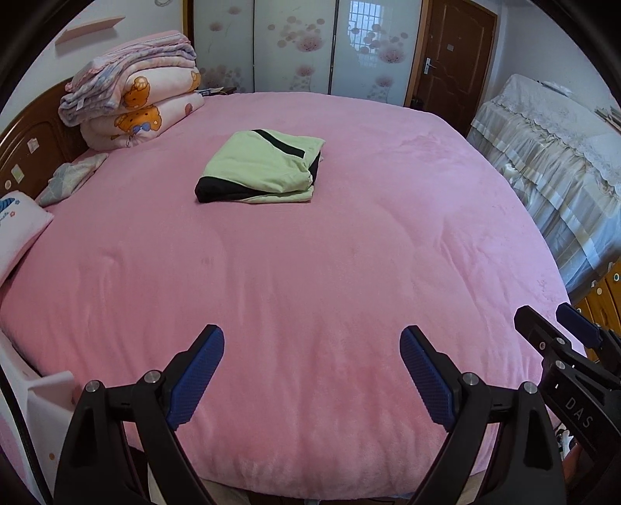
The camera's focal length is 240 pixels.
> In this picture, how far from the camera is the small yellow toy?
Not visible.
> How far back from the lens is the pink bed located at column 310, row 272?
36.9 cm.
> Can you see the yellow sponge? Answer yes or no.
No.
